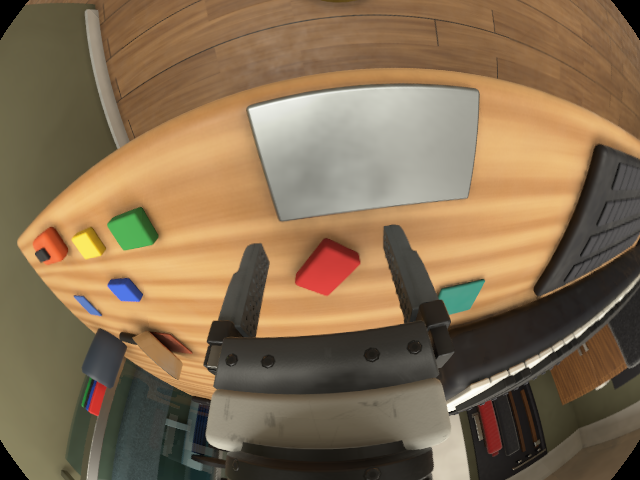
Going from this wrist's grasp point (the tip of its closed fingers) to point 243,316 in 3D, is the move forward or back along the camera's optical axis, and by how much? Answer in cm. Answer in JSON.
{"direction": "back", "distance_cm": 4.0}

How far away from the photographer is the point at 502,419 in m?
1.631

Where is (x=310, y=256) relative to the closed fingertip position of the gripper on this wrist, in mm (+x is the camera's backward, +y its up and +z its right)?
(-49, -10, -9)

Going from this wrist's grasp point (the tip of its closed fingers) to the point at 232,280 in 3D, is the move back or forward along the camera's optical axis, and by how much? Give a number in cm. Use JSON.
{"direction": "back", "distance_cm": 2.4}

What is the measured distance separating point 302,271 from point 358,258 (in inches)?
1.81

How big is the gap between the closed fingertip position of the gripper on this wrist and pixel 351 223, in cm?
4.3

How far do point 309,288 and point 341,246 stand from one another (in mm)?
47

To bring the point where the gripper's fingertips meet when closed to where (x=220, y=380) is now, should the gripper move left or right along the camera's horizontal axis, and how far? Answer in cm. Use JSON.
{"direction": "left", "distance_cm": 3.3}

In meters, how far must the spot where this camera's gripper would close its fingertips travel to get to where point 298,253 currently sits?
0.056

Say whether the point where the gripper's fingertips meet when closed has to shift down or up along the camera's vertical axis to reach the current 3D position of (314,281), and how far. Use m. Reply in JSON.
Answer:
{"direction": "down", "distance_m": 0.031}

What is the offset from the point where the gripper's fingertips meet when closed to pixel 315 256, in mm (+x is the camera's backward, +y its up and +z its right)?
(-40, -9, -5)

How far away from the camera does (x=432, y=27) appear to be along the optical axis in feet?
1.700

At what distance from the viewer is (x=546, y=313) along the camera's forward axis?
0.226 metres

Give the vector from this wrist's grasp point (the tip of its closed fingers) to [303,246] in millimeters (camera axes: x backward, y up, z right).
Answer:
(-48, -2, -15)

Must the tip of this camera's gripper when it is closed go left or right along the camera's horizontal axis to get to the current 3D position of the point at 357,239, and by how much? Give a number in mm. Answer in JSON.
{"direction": "right", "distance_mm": 27}

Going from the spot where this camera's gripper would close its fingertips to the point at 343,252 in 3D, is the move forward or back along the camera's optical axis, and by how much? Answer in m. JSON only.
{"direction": "forward", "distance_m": 0.038}

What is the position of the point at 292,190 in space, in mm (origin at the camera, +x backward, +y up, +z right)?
(-137, 31, -17)

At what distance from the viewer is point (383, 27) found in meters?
0.547

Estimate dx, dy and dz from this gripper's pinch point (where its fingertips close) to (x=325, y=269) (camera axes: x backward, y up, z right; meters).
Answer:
(-0.044, -0.020, 0.002)

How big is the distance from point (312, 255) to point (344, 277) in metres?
0.032
